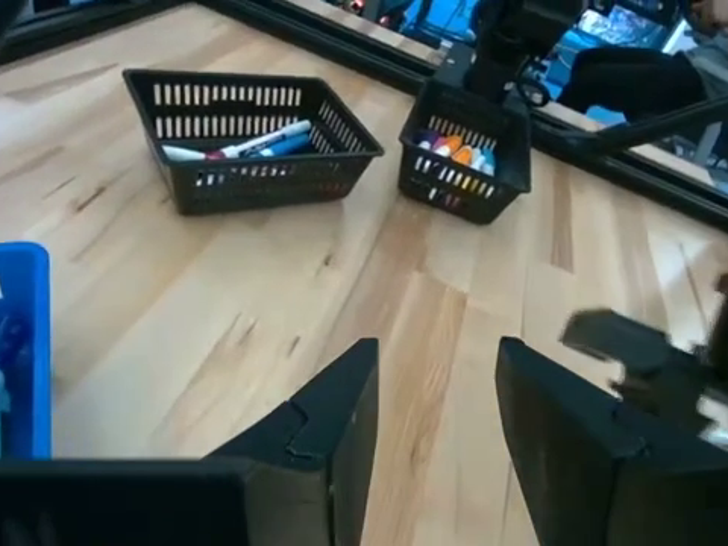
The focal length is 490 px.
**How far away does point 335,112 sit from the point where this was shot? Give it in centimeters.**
40.3

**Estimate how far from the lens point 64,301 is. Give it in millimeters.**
270

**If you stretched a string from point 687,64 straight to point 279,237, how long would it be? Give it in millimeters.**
2008

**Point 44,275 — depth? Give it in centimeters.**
21.0

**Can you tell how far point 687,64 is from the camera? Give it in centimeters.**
172.9

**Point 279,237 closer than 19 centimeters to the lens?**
no

